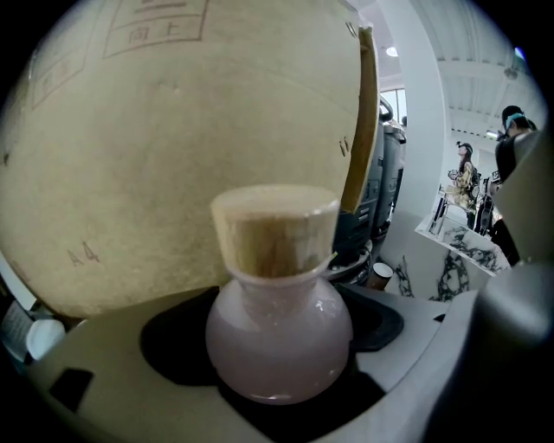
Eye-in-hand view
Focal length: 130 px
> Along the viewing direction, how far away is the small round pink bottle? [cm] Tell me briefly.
Estimated at 5 cm.
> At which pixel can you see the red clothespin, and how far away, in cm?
I can't spot any red clothespin.
